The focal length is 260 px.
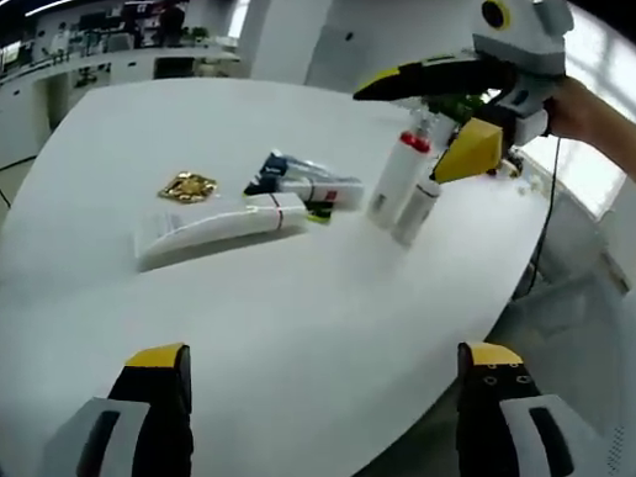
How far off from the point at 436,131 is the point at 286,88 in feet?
2.18

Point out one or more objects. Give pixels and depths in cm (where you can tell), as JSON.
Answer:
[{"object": "gold foil packet", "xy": [187, 187], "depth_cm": 30.1}, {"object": "long white tube", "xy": [220, 228], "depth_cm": 24.3}, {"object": "round white table", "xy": [266, 327], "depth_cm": 20.1}, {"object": "red band", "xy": [414, 142]}]

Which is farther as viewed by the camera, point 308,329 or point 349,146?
point 349,146

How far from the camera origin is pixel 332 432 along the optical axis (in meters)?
0.15

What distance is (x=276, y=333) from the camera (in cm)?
20.0

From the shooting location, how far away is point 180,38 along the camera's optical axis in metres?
2.36

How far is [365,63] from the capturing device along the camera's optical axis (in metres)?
2.52

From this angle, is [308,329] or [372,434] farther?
[308,329]

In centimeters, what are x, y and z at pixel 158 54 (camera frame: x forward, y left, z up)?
(145.8, 132.5, 152.6)

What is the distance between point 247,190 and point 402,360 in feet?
0.88

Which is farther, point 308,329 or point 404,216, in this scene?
point 404,216

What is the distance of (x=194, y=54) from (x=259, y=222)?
7.807ft

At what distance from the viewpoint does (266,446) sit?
5.11 inches

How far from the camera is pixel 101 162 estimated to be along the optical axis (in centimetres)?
29.0

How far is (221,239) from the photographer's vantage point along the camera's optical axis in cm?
25.6

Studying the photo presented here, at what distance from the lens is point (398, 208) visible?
0.34m

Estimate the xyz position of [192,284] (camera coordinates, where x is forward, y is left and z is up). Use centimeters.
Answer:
(20.8, 11.0, -4.0)

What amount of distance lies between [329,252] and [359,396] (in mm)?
158
